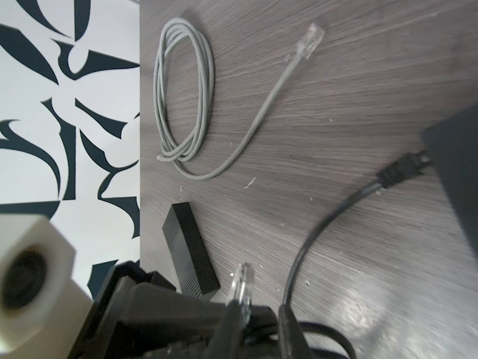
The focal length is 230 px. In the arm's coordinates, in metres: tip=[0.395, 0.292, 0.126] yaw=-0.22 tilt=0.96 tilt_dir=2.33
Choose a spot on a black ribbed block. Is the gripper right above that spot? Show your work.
Black ribbed block: pixel (193, 266)
Going straight down, the gripper lands at: (373, 259)
Gap right in the picture ≈ -0.229 m
Gap up in the picture ≈ -0.053 m
Picture right, in the arm's axes = (cos(yaw), sin(yaw)) = (cos(-0.22), sin(-0.22)) = (0.976, -0.218)
Picture up, in the arm's axes = (-sin(yaw), cos(yaw)) = (0.218, 0.976)
Move = gap right × picture right + gap up × picture up = -0.229 × (0.976, -0.218) + (-0.053) × (0.218, 0.976) = (-0.235, -0.002) m
Target = tip + move = (0.395, 0.292) + (-0.235, -0.002) = (0.160, 0.290) m
Length of the move = √((-0.235)² + (-0.002)²) = 0.235 m
Lined up (within 0.02 m)? 0.235 ≥ 0.02, so no
